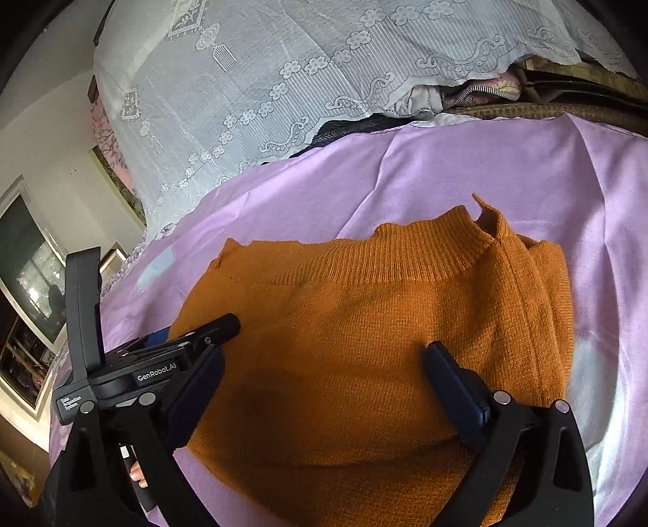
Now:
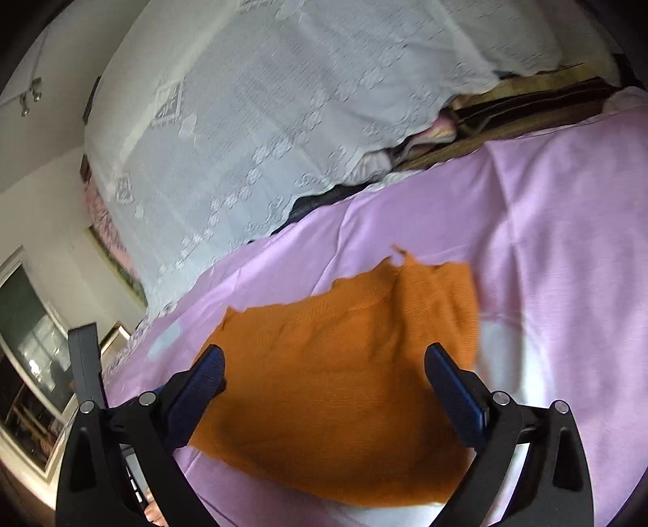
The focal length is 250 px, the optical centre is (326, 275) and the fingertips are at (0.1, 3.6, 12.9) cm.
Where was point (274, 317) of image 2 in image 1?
[289, 261]
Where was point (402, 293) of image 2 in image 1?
[497, 277]
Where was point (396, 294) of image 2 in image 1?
[485, 275]
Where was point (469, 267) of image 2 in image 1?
[563, 256]
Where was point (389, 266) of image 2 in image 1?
[467, 226]
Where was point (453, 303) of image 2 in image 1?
[554, 304]
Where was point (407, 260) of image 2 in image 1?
[502, 228]
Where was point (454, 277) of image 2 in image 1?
[552, 267]
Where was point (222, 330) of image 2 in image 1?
[218, 267]
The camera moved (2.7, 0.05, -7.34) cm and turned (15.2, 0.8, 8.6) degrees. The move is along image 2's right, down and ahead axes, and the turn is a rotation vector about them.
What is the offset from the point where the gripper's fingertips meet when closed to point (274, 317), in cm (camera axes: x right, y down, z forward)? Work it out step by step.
Match in image 1: (289, 261)
Lens distortion: small
Without the rotation = (289, 261) rotated by (-15.2, -0.8, -8.6) degrees = (288, 334)
Parallax in y = 334 − 317 = 17 px
Pixels from centre = 334 − 275 = 59 px
Depth = (focal length × move down − pixels from centre × move ahead) / parallax = (250 × 0.05 − 59 × (-7.34)) / 17 = (12.5 − (-433.06)) / 17 = 445.56 / 17 = 26.2 cm
Right of the camera = (x − centre x) × depth / focal length = (274 − 326) × 26.2 / 250 = -5.4 cm
Down from the camera = (y − centre y) × depth / focal length = (317 − 275) × 26.2 / 250 = 4.4 cm
Offset = (right, down, depth) − fingertips = (-5.4, 4.4, 26.2) − (0.1, 3.6, 12.9) = (-5.5, 0.8, 13.3) cm
If I closed now, would that point be between the fingertips? no
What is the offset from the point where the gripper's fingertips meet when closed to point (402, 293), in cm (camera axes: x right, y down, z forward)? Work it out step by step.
Match in image 1: (497, 277)
Lens distortion: too large to triangulate
Estimated depth ≈ 17.6 cm
Right of the camera ≈ 5.6 cm
Down from the camera ≈ 1.3 cm
Offset = (right, down, depth) − fingertips = (5.6, 1.3, 17.6) − (0.1, 3.6, 12.9) = (5.5, -2.3, 4.7) cm
If I closed now, would that point be between the fingertips? no
